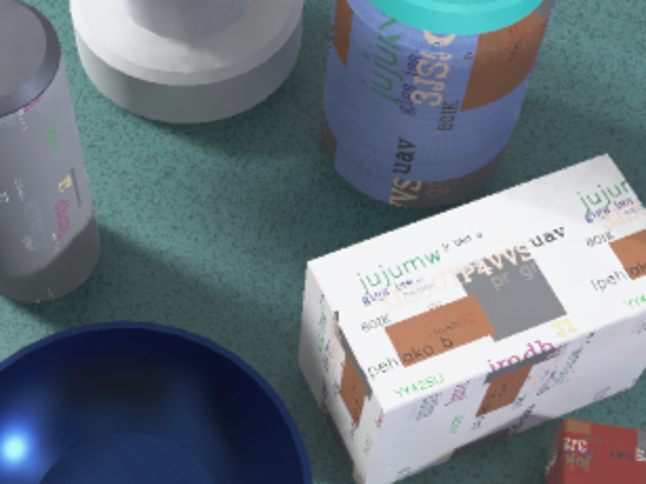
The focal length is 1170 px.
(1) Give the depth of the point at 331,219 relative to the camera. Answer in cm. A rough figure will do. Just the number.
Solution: 52
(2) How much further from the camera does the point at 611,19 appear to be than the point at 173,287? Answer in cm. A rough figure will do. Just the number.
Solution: 9
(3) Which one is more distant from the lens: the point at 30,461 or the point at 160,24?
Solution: point at 160,24
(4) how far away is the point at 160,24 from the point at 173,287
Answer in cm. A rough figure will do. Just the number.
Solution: 12
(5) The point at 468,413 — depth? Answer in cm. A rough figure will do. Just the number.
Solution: 42
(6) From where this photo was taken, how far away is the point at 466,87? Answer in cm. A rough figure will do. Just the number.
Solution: 45
